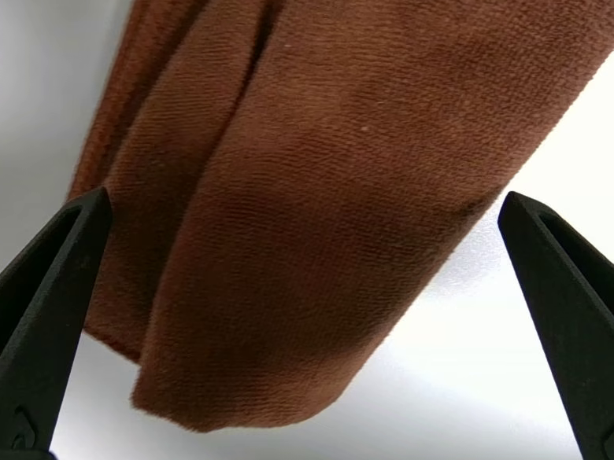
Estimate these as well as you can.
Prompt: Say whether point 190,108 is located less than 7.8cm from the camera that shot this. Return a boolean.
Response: False

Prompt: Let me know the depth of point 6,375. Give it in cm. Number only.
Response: 7.2

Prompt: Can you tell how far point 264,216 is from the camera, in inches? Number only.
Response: 5.1

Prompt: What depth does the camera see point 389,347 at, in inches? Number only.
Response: 7.4

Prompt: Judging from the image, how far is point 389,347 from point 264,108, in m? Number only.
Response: 0.104

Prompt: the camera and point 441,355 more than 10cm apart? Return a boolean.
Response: True

